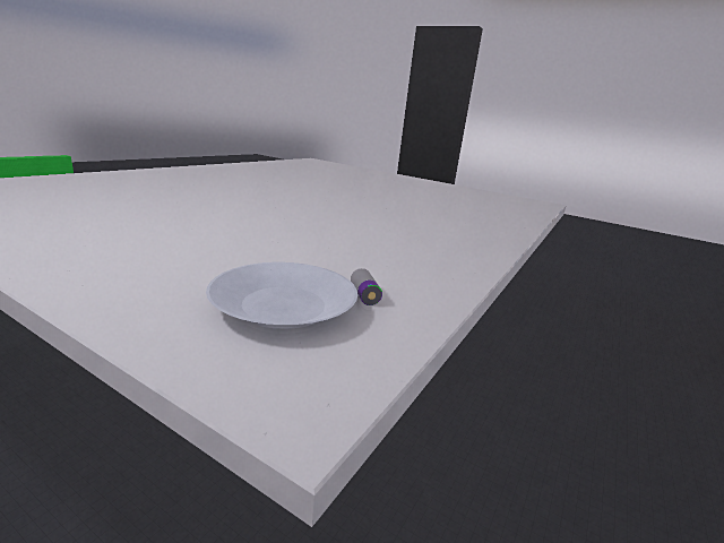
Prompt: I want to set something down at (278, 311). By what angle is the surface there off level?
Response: around 0 degrees

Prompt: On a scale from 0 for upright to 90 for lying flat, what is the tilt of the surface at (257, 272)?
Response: around 58 degrees

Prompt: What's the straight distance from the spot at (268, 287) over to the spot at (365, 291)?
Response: around 11.3 centimeters

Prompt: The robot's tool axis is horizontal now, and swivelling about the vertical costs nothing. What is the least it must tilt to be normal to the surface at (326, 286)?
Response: around 60 degrees

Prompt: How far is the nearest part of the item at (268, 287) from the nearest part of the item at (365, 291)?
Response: around 0.8 centimeters

